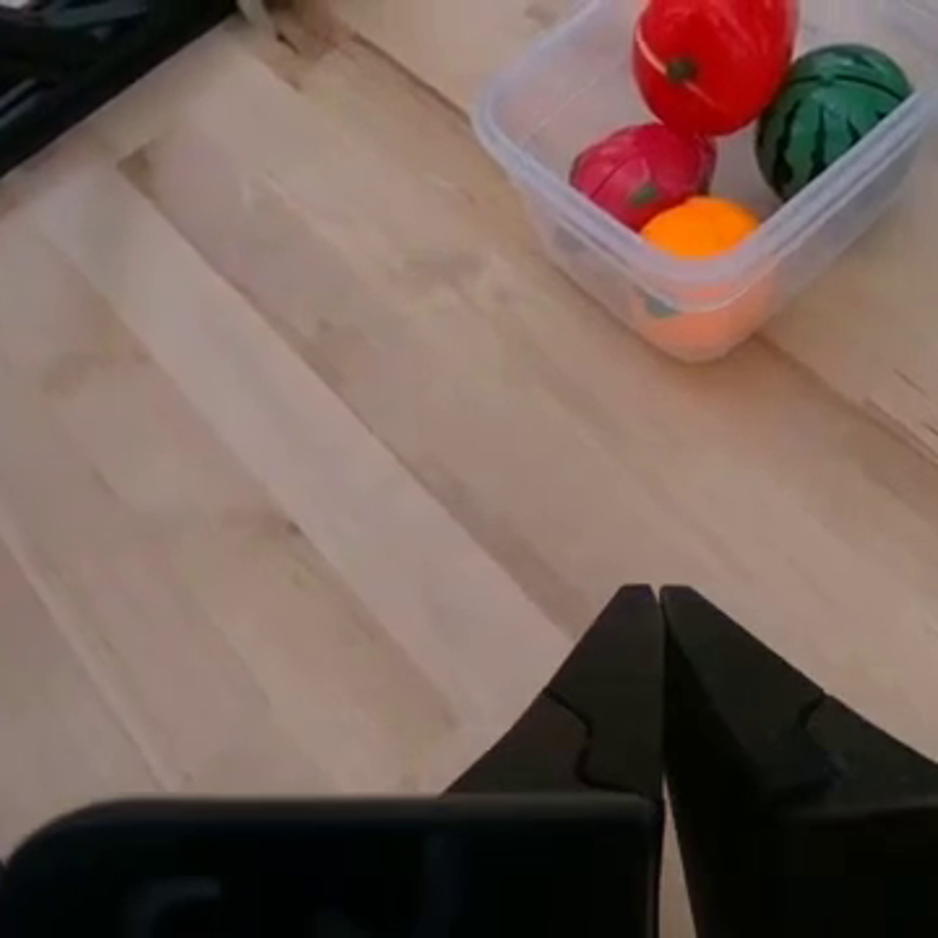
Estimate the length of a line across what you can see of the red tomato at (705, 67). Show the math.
Physical size ≈ 5.4 cm
Edge pixels: (634, 67), (785, 67)
Size in pixels = 785 - 634 = 151 px
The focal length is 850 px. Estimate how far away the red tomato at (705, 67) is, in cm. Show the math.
Distance from the camera = focal length · physical size / size in pixels = 850 · 5.4 / 151 = 30.4 cm
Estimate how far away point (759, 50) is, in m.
0.30
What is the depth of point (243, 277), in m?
0.39
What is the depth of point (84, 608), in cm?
32.9
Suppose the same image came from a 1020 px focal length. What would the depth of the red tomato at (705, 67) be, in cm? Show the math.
Distance from the camera = focal length · physical size / size in pixels = 1020 · 5.4 / 151 = 36.5 cm
